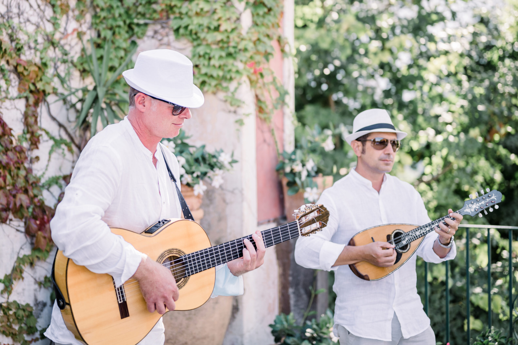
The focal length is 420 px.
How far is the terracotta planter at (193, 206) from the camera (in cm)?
359.2
